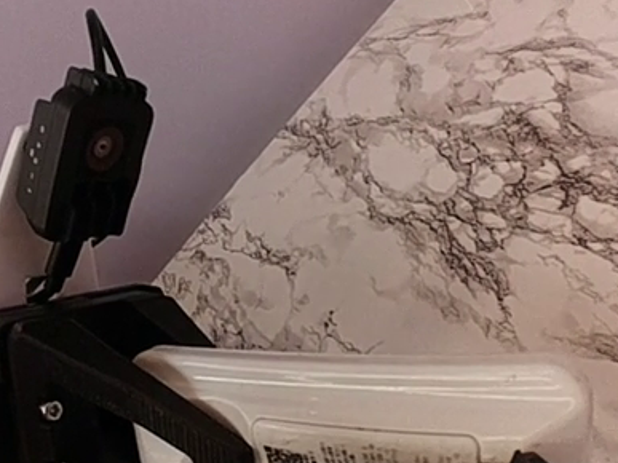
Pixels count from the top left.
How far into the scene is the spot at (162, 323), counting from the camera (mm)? 179
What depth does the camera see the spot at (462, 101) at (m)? 0.448
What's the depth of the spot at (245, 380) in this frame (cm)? 13.6
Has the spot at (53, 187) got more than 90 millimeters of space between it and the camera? Yes
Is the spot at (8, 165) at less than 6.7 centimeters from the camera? No
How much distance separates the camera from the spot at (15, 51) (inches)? 19.9
